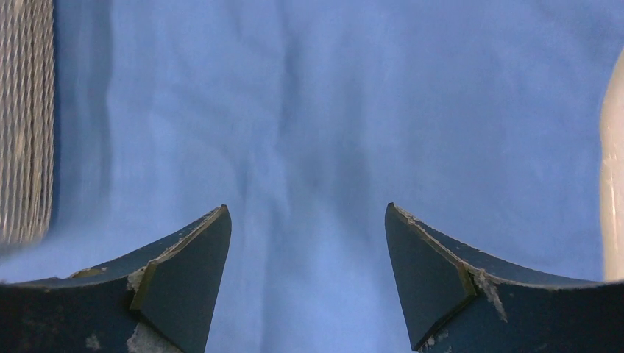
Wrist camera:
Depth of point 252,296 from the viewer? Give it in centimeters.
22.6
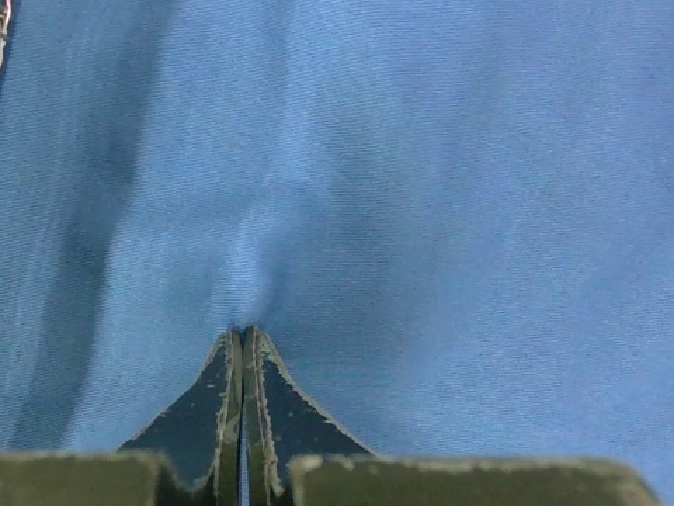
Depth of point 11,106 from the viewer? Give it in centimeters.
13.3
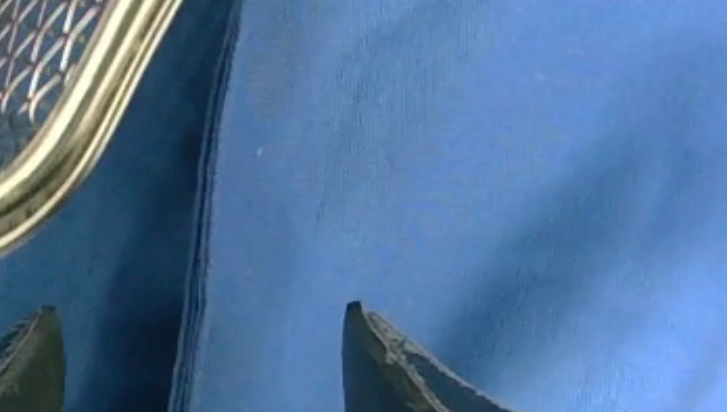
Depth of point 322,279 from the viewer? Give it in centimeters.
19.2
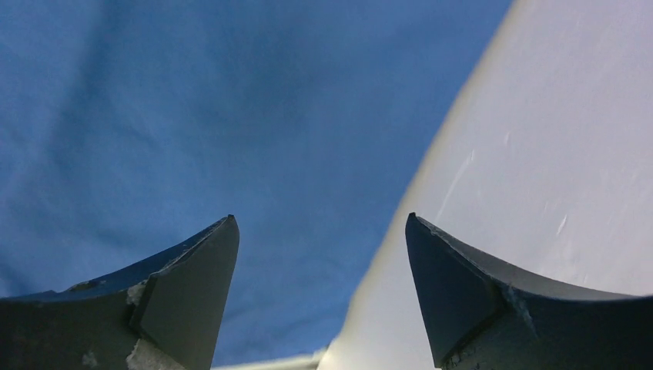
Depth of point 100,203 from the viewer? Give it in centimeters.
18.9
